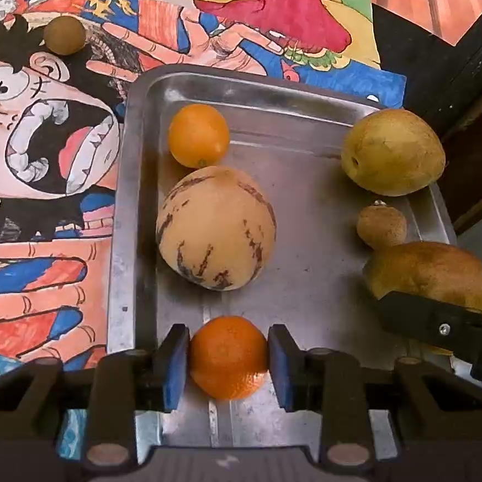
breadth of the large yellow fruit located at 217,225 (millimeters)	48
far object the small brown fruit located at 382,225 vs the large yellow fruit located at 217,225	small brown fruit
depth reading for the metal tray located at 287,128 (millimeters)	258
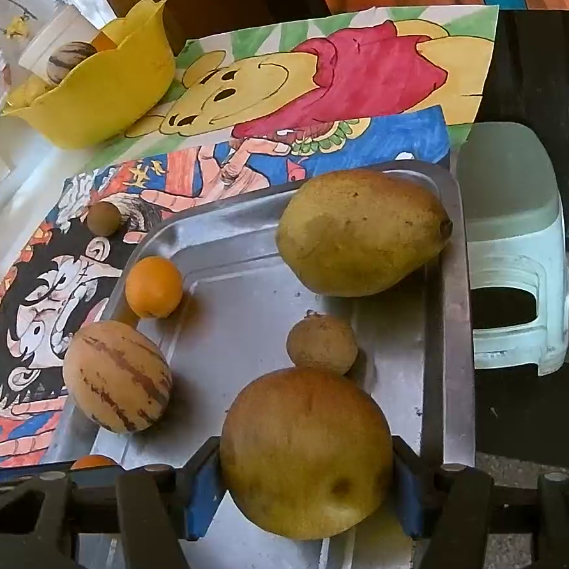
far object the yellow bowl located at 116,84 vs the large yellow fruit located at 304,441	yellow bowl
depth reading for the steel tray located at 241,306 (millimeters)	243
